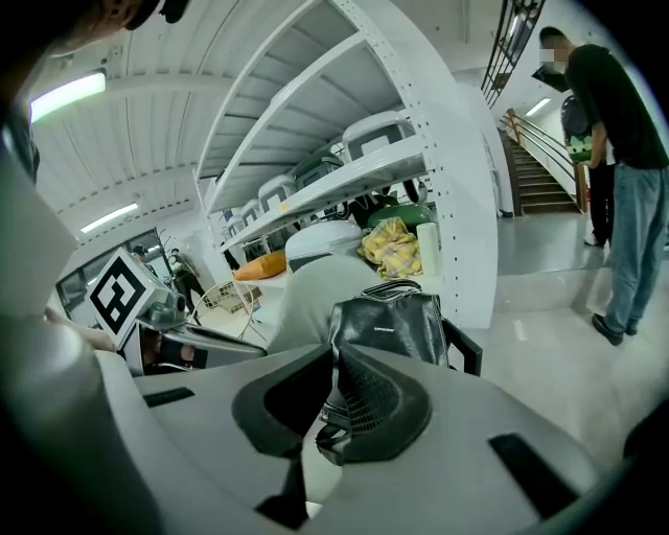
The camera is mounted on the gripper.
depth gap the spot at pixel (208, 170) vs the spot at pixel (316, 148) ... 20.1 centimetres.
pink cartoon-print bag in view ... No.
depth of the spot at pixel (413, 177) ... 80.5 centimetres.
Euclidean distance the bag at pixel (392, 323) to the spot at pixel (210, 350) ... 29.5 centimetres.
